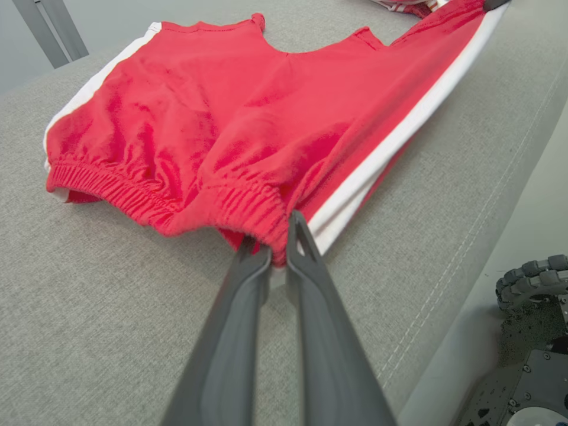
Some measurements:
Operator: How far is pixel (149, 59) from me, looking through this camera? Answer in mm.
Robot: approx. 286 millimetres
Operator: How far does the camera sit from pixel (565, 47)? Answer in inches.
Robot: approx. 14 inches
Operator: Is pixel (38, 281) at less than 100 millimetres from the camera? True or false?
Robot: false
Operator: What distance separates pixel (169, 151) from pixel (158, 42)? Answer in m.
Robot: approx. 0.21 metres
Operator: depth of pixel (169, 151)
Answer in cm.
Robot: approx. 20 centimetres
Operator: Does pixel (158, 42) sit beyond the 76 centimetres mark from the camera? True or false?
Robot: false
